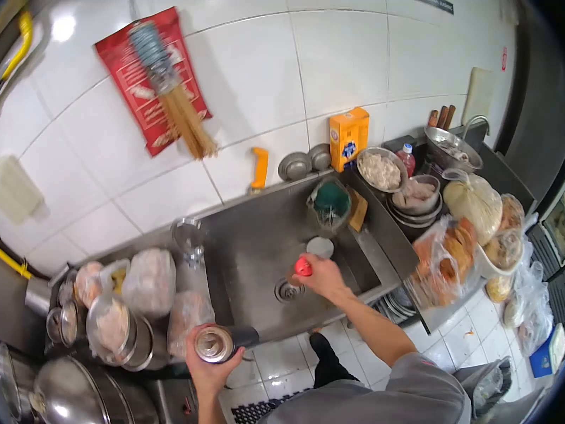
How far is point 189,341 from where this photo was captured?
289 millimetres

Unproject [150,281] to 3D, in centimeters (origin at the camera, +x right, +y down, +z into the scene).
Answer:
(-36.2, 19.4, 50.4)

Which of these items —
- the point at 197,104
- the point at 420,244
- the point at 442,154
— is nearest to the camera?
the point at 197,104

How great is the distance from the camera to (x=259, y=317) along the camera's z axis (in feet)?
2.49

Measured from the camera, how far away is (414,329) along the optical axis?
3.022 ft

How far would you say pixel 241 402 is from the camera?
0.95 metres

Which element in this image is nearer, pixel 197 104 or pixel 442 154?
pixel 197 104

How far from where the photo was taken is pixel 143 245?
63.3cm

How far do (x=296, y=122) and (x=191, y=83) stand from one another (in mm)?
295

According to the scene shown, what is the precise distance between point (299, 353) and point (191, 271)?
93.6cm

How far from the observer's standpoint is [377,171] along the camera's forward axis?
23.69 inches

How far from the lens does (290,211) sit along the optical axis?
77.2 cm

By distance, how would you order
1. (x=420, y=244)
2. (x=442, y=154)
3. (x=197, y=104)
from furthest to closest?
(x=442, y=154)
(x=420, y=244)
(x=197, y=104)

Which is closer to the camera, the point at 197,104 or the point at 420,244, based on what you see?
the point at 197,104

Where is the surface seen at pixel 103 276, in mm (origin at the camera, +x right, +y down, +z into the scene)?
(-559, 203, 494)

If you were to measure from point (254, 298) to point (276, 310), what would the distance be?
9.8cm

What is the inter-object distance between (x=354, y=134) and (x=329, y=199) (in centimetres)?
21.0

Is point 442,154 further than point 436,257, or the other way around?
point 442,154

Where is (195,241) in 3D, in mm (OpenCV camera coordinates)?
(-290, 99, 686)

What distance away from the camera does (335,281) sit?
0.47 metres

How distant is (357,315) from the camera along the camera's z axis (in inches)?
16.09

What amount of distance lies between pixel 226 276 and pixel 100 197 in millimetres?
591

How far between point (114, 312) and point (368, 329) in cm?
59.8
